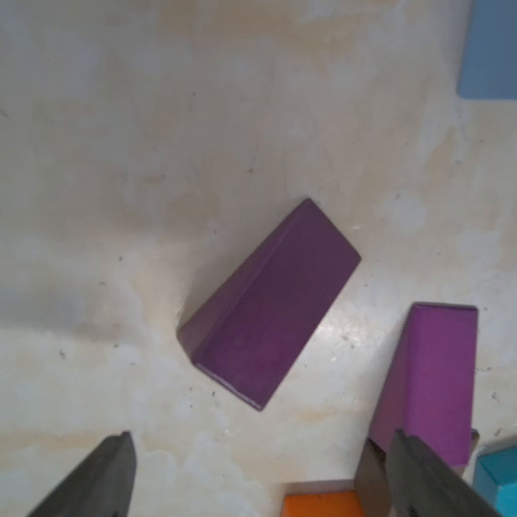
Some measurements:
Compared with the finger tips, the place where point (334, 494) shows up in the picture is lower.
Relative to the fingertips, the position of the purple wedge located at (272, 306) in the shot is higher.
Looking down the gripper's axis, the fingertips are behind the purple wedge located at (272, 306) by 2.2 centimetres.
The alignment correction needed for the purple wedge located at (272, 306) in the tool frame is 0.6 centimetres to the right and 2.9 centimetres up.
